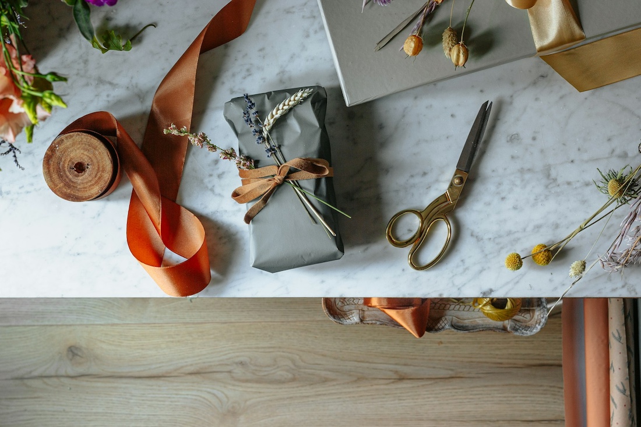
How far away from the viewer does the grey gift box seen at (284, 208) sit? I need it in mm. Approximately 764 mm.
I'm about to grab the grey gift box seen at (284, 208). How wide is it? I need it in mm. It measures about 96 mm.
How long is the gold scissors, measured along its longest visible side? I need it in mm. 202 mm or so.
